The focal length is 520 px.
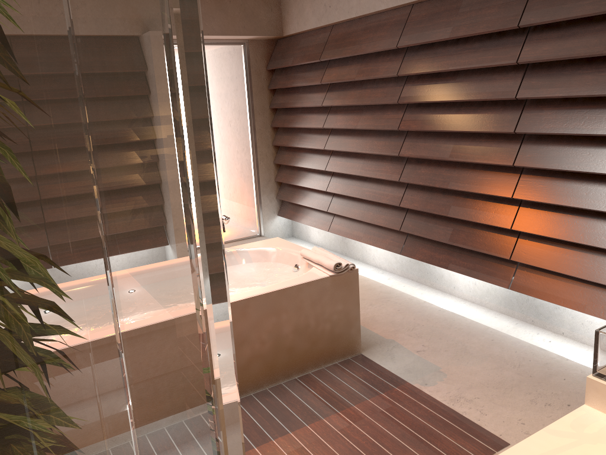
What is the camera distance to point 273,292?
8.45ft

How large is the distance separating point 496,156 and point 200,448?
10.2 ft

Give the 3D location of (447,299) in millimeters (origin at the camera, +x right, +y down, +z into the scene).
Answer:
(1050, 522, 3808)

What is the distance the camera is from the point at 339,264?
9.04 ft

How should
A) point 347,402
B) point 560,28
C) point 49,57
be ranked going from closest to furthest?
point 49,57 → point 347,402 → point 560,28

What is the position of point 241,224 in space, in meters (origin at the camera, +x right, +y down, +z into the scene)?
(-0.64, -0.03, 5.51)

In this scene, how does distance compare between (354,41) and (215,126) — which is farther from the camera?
(215,126)

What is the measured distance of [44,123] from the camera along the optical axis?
0.28m

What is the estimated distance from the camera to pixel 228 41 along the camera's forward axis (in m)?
5.06

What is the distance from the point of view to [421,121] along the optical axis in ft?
11.9

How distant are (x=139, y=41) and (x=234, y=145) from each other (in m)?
5.10

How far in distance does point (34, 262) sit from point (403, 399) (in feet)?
7.91

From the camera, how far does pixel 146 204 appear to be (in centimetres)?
31

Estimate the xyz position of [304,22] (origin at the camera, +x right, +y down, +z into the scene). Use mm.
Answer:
(13, -1841, 4724)

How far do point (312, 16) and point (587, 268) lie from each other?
122 inches

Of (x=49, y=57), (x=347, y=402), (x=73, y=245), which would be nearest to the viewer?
(x=49, y=57)

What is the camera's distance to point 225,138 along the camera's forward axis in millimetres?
5249

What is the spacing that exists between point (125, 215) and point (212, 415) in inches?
6.0

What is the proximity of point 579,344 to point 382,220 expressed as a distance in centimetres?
166

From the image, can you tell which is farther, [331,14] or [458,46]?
[331,14]

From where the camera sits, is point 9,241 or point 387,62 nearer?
point 9,241

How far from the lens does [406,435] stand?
7.27 ft

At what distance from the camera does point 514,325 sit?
333 cm
